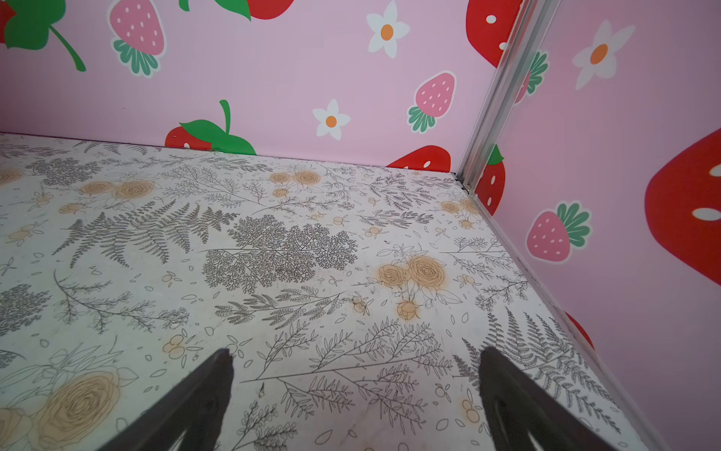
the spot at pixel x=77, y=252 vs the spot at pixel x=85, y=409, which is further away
The spot at pixel x=77, y=252.
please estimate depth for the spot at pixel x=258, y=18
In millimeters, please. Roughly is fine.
353 millimeters.
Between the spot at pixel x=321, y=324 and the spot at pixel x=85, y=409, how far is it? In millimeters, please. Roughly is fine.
150 millimeters.
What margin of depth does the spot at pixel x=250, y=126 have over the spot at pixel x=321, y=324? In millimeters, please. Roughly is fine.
216 millimeters.
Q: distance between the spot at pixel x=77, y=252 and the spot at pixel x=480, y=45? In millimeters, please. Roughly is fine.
555 millimeters.
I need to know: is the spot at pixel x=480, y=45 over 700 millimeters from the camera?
No.
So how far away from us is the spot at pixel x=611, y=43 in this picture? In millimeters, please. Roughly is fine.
271 millimeters.
